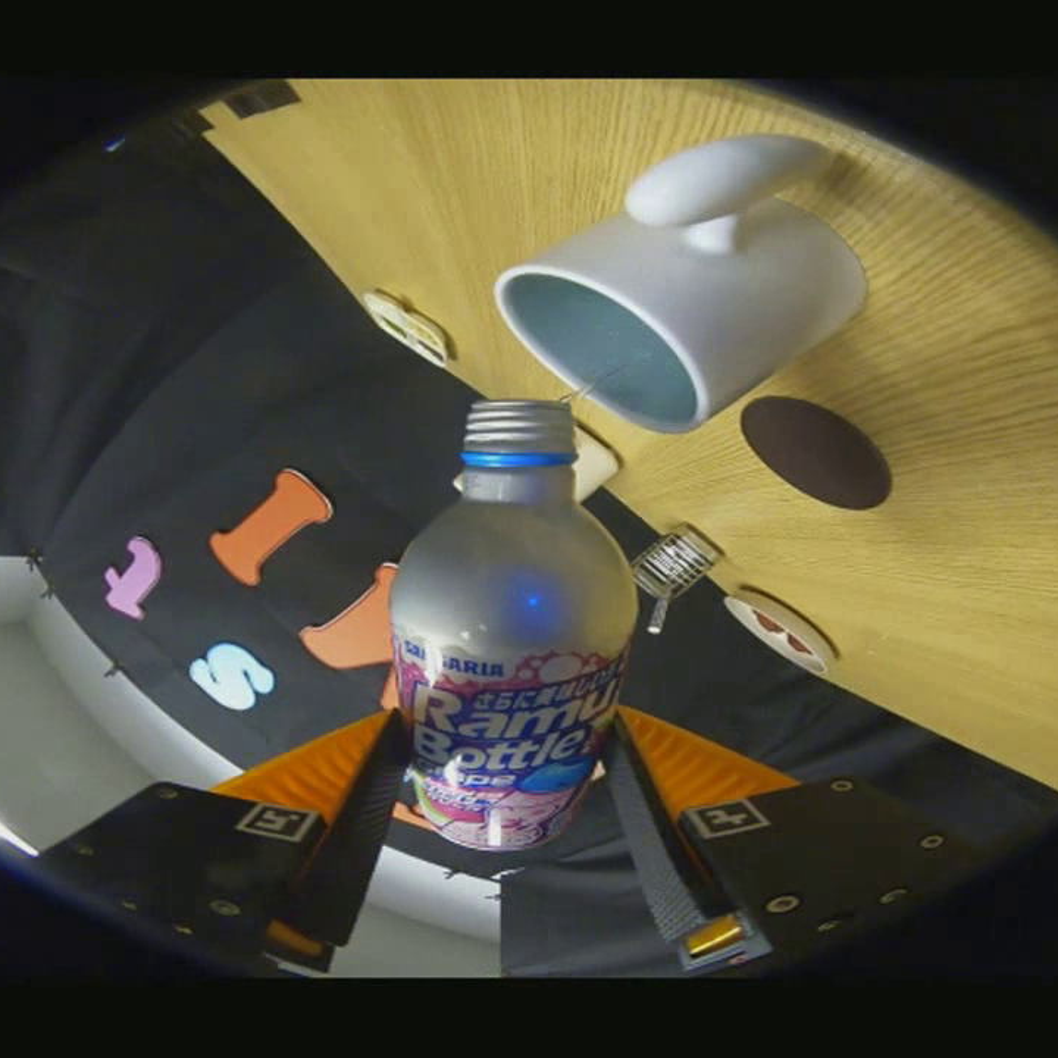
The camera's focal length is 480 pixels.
* **the white cup observed depth:** 85mm.
* **object width the silver bottle:** 59mm.
* **the dark round coaster z distance from camera:** 225mm.
* **the silver bottle depth estimate:** 100mm.
